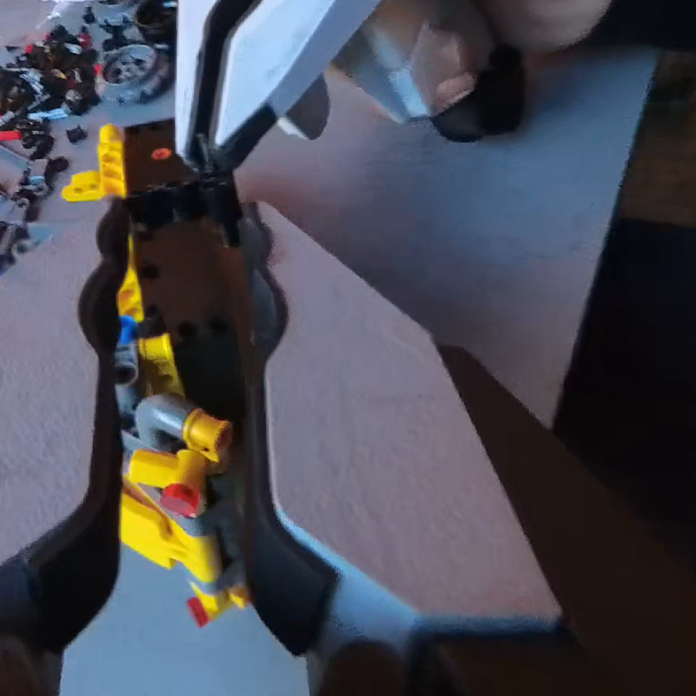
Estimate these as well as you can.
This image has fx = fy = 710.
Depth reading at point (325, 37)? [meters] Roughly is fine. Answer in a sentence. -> Point (325, 37) sits about 0.15 m away.
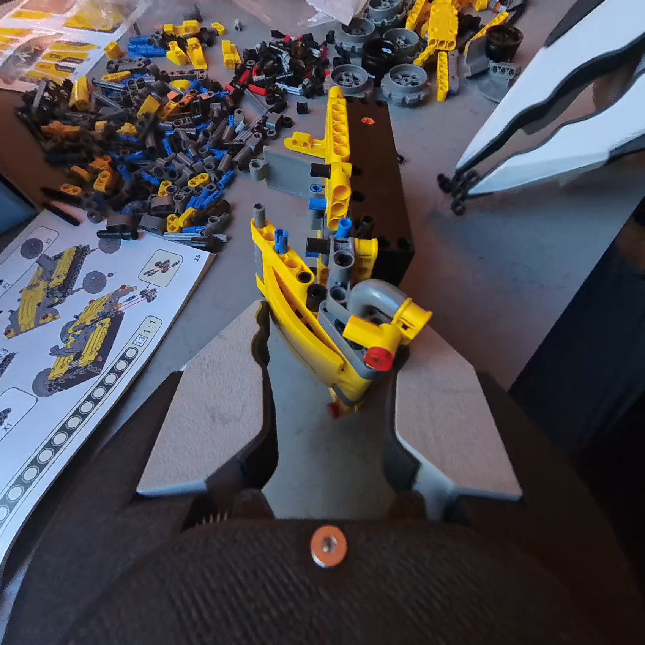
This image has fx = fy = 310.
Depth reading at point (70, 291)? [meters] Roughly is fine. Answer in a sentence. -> Point (70, 291) sits about 0.19 m away.
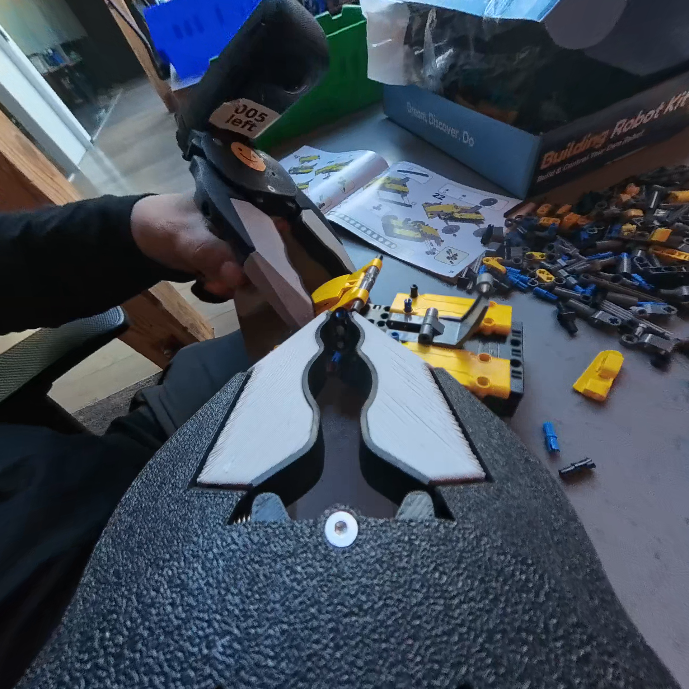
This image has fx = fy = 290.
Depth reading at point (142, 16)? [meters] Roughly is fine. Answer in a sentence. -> Point (142, 16) sits about 3.42 m away.
